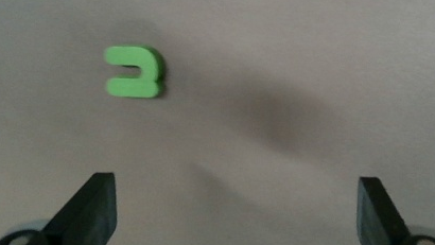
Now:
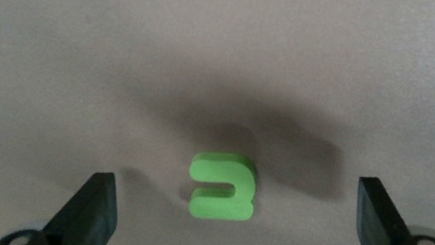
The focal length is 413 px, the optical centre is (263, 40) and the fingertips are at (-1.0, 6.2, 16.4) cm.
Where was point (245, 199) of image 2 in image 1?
[149, 80]
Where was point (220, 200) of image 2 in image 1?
[130, 81]
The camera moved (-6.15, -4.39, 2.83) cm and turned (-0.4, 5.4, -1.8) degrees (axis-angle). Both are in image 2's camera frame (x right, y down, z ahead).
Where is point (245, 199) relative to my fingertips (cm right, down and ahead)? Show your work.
Same point in image 1: (149, 80)
Lens distortion: small
Without the rotation = (149, 80) rotated by (0.4, -5.4, 1.8) degrees = (105, 74)
Disparity in x = 105 - 245 = -140 px
Pixels from centre = 105 - 263 = -158 px
Depth = (focal length * move right - pixels from centre * move ahead) / disparity = (413 * (-6.15) - (-158) * 2.83) / (-140) = (-2539.95 - (-447.14)) / (-140) = -2092.81 / (-140) = 14.9 cm
Right of the camera = (x - centre x) * depth / focal length = (245 - 263) * 14.9 / 413 = -0.6 cm
Down from the camera = (y - centre y) * depth / focal length = (199 - 40) * 14.9 / 413 = 5.7 cm
From the fingertips = (right, down, depth) - fingertips = (-0.6, 5.7, 14.9) - (-1.0, 6.2, 16.4) = (0.4, -0.5, -1.5) cm
Between the fingers? yes
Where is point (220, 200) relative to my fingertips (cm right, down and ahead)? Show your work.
Same point in image 1: (130, 81)
Lens distortion: small
Without the rotation = (130, 81) rotated by (0.4, -5.4, 1.8) degrees = (84, 75)
Disparity in x = 84 - 220 = -136 px
Pixels from centre = 84 - 263 = -179 px
Depth = (focal length * move right - pixels from centre * move ahead) / disparity = (413 * (-6.15) - (-179) * 2.83) / (-136) = (-2539.95 - (-506.57)) / (-136) = -2033.38 / (-136) = 15.0 cm
Right of the camera = (x - centre x) * depth / focal length = (220 - 263) * 15.0 / 413 = -1.6 cm
Down from the camera = (y - centre y) * depth / focal length = (200 - 40) * 15.0 / 413 = 5.8 cm
From the fingertips = (right, down, depth) - fingertips = (-1.6, 5.8, 15.0) - (-1.0, 6.2, 16.4) = (-0.6, -0.4, -1.4) cm
Between the fingers? yes
